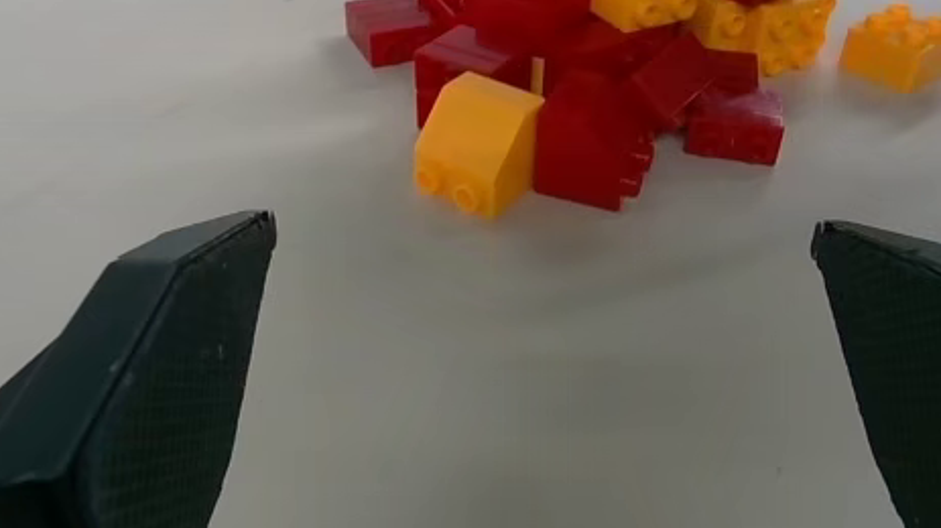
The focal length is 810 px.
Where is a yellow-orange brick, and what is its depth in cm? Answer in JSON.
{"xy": [474, 159], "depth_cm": 24.2}
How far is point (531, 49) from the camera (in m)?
0.280
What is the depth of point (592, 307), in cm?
21.7
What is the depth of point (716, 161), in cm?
28.0
